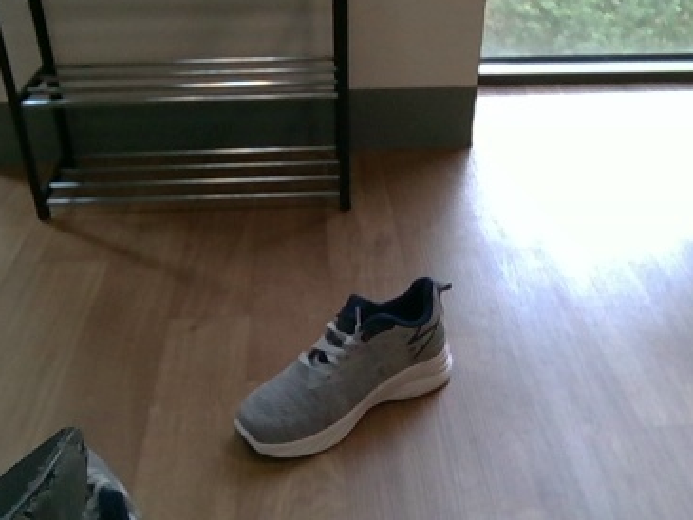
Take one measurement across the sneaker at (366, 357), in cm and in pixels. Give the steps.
True size ≈ 24.4 cm
Edges: (238, 428), (441, 316)
Apparent size = √((441 − 238)² + (428 − 316)²) = 232 px
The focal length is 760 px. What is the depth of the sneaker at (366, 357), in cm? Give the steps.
Distance from the camera = focal length × true size ÷ apparent size = 760 × 24.4 ÷ 232 = 79.9 cm
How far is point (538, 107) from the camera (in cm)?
160.5
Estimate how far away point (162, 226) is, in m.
1.178
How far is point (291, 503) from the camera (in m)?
0.724
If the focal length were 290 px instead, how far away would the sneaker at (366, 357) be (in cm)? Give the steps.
Distance from the camera = focal length × true size ÷ apparent size = 290 × 24.4 ÷ 232 = 30.5 cm
